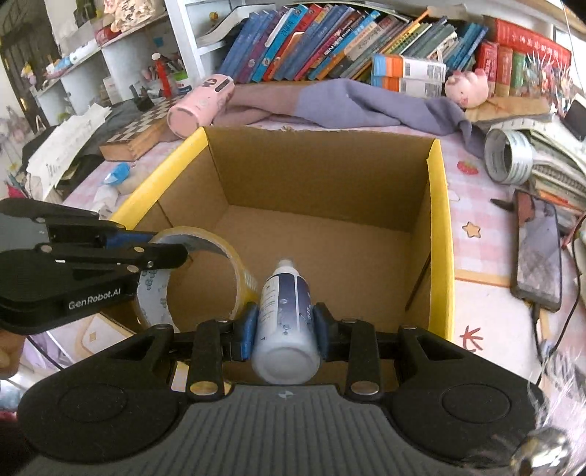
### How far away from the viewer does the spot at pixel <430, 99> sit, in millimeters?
419 millimeters.

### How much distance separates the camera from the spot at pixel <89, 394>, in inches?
1.8 inches.

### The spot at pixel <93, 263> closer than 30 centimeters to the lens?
Yes.

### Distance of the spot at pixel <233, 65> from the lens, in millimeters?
583 millimeters.

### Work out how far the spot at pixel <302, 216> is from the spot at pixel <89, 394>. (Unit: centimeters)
29.5 centimeters.

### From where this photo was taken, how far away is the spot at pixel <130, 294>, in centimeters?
12.9 centimeters.

